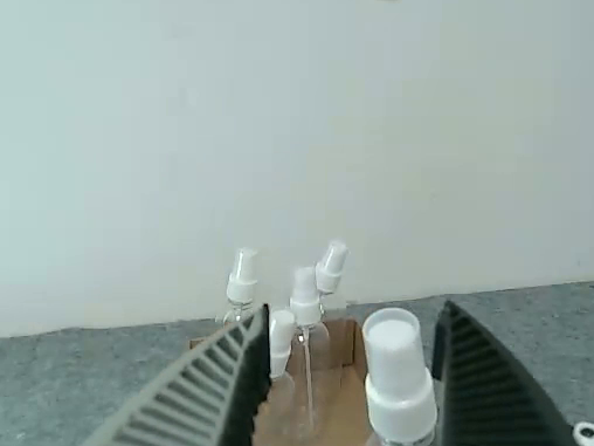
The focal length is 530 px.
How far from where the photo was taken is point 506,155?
1.759 ft

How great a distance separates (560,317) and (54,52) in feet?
1.767

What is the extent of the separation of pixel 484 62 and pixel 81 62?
36.1 cm

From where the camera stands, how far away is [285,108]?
1.585ft

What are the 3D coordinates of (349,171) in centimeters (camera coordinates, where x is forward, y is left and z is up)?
(51.4, -5.1, 5.0)

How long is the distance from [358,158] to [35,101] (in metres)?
0.286

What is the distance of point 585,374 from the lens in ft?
1.504

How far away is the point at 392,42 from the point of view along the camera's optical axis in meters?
0.479

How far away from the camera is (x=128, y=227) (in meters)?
0.510

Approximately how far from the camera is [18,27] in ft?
1.444

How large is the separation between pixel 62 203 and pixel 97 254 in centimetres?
5.7

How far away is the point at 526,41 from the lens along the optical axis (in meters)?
0.492

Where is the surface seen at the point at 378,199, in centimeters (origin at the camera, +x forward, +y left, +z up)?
(52.9, -8.2, 2.4)

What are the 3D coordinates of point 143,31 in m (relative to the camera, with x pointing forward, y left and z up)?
(0.449, 0.127, 0.158)

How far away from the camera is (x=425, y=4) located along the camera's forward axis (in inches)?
18.51

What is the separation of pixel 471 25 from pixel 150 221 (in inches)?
13.82

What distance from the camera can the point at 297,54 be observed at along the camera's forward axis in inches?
18.37

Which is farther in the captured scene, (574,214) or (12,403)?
(574,214)

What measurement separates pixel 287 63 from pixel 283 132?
0.061m
